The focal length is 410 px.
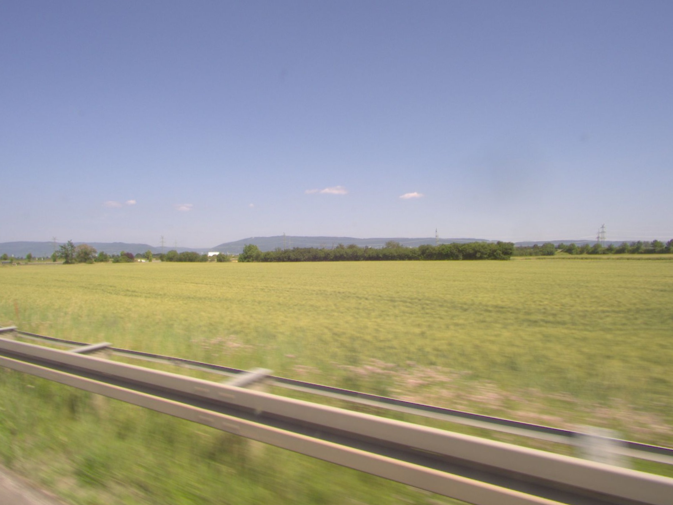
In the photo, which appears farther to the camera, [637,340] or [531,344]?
[637,340]

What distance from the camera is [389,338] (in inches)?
387

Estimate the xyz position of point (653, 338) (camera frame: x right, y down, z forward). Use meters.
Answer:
(8.63, 2.27, 11.61)

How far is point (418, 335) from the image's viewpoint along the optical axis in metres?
10.7

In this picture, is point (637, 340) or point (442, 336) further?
point (637, 340)

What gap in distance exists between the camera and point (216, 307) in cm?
1816

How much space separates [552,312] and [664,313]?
15.4ft

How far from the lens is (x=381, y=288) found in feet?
99.6

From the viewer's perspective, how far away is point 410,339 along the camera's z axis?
978 cm

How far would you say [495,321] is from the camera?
1491 centimetres

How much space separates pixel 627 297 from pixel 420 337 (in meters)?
19.9

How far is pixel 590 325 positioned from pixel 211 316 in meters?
13.3

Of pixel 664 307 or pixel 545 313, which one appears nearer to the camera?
pixel 545 313

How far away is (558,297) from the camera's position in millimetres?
23873

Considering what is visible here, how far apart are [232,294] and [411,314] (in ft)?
41.0

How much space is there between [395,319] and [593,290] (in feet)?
69.6

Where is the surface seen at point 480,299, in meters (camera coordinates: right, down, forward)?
(7.87, 2.46, 23.03)

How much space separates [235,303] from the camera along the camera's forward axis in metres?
20.8

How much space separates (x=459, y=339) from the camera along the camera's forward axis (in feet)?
32.5

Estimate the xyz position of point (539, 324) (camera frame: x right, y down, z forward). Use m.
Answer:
(7.48, 2.57, 15.57)

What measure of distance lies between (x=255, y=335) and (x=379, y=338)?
3.05 meters

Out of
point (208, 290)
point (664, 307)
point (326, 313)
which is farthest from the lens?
point (208, 290)

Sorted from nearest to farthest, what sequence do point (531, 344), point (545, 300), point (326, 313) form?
1. point (531, 344)
2. point (326, 313)
3. point (545, 300)
